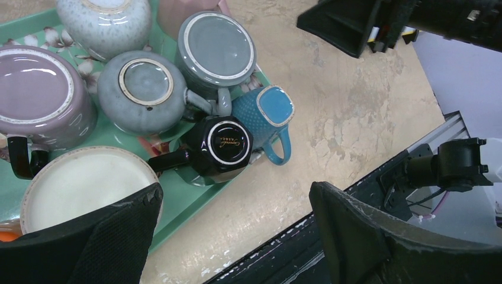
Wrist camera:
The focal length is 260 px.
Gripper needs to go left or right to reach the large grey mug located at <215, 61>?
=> Left
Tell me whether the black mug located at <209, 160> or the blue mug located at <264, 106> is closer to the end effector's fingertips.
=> The black mug
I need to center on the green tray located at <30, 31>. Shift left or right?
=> Left
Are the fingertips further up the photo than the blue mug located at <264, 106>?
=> No
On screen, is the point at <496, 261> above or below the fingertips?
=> Below
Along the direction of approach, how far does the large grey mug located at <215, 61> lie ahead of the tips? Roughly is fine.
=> About 20 cm
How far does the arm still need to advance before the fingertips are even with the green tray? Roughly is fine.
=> About 22 cm
